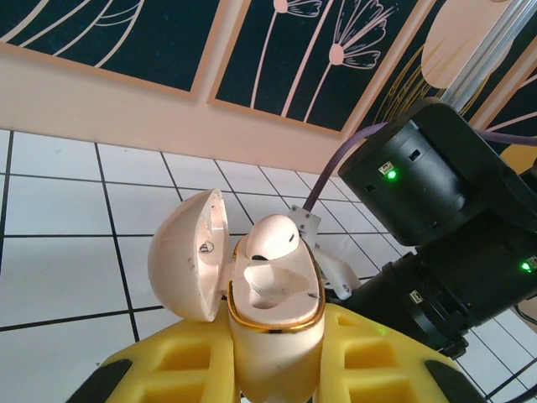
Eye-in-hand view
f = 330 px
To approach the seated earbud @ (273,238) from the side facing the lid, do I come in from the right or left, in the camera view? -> left
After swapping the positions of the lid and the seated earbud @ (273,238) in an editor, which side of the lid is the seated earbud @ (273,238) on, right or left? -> left
